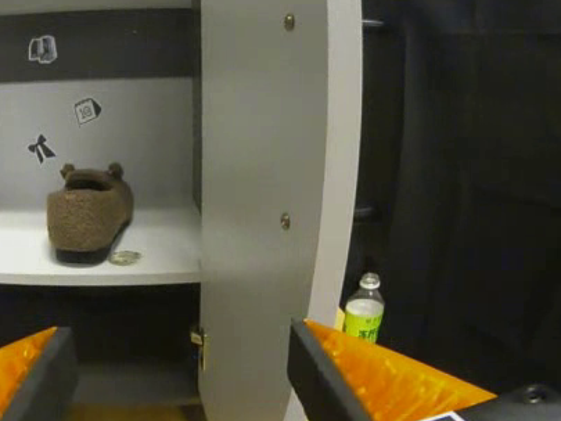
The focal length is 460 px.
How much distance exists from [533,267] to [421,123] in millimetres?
543

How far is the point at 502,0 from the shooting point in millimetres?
825

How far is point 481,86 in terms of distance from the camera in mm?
961

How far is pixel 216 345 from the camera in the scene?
0.399 meters

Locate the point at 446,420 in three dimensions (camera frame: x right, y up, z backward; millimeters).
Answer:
(40, -54, -85)

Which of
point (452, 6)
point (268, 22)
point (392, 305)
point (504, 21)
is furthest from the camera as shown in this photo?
point (392, 305)

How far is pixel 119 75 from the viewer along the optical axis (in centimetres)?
61.5

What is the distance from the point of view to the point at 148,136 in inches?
26.17

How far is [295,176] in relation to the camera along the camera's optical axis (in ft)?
0.674

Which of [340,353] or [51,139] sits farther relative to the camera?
[51,139]

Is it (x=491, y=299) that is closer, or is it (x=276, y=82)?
(x=276, y=82)

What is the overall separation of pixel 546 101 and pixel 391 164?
0.573 metres

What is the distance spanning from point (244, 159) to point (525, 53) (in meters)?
0.847

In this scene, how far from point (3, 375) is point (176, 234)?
446 millimetres

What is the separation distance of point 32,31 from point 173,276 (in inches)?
18.75

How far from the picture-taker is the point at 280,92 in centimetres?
21.2

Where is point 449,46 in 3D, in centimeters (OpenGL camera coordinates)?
(46.1, 44.6, -101.9)

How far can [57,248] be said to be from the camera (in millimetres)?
445

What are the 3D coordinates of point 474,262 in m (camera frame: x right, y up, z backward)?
(0.504, -0.166, -1.064)

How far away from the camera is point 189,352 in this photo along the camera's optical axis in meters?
0.593

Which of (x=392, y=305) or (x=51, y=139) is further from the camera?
(x=392, y=305)

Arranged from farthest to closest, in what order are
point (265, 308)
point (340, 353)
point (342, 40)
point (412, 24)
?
point (412, 24), point (265, 308), point (342, 40), point (340, 353)
